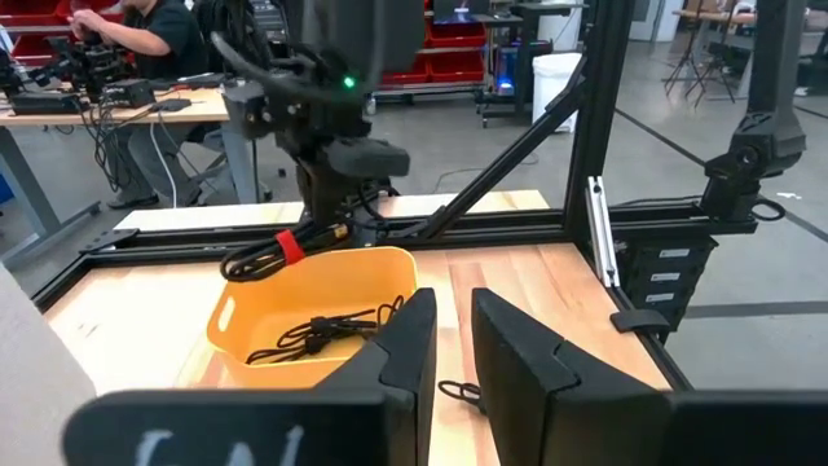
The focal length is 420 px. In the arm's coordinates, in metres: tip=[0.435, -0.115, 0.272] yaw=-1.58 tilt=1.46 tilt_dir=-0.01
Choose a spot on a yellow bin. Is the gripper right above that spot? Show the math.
Yellow bin: at (349, 280)
Where the gripper would land: below the picture
Gap right in the picture ≈ -0.093 m
Gap up in the picture ≈ 0.337 m
Picture right, in the arm's axes = (cos(yaw), sin(yaw)) = (cos(-1.58), sin(-1.58)) = (-0.009, -1.000)
Picture up, in the arm's axes = (-sin(yaw), cos(yaw)) = (1.000, -0.009)
Move = gap right · picture right + gap up · picture up = -0.093 · (-0.009, -1.000) + 0.337 · (1.000, -0.009) = (0.338, 0.090) m
Target = tip + move = (0.435, -0.115) + (0.338, 0.090) = (0.773, -0.025) m
Distance to move = √(0.338² + 0.090²) = 0.350 m
Lined up (within 0.02 m)? 0.350 ≥ 0.02, so no
